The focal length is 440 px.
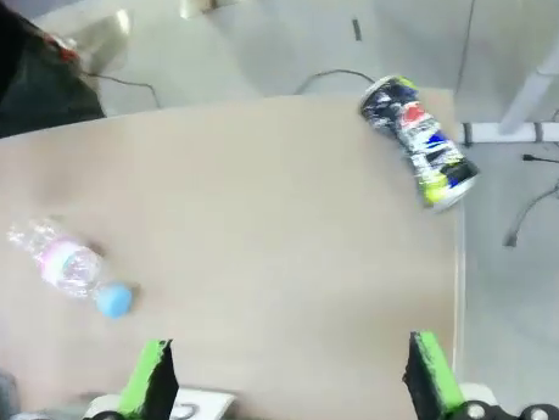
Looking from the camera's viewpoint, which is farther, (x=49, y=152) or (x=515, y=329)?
(x=515, y=329)

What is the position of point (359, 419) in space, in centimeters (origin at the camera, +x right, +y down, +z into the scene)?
(7.0, 18.3, 35.0)

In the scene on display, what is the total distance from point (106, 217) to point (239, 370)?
0.215 meters

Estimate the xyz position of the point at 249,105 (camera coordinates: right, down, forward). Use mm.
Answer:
(-30, -105, 429)

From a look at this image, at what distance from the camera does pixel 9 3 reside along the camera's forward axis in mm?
1869

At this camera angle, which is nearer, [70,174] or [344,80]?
[70,174]

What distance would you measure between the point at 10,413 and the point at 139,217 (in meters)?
0.312

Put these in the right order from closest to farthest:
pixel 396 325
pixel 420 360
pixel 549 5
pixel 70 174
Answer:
pixel 420 360, pixel 396 325, pixel 70 174, pixel 549 5

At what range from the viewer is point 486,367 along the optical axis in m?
1.082

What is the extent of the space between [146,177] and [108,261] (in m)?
0.098

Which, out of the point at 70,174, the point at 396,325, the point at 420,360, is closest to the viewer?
the point at 420,360

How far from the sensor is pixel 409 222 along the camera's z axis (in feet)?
1.214

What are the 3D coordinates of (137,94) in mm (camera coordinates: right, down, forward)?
(-521, -425, 1512)

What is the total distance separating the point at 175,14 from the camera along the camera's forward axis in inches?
60.86

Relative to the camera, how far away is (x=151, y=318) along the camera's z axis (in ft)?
1.362

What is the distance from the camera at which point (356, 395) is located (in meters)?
0.355

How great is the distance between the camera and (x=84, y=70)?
1601mm

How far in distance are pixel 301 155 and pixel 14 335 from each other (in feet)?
1.346

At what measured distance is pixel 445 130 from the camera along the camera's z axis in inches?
14.72

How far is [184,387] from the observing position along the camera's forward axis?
39.5 centimetres

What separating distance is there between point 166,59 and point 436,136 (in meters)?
1.394

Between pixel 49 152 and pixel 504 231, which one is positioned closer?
pixel 49 152

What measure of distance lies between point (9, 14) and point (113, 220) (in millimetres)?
546
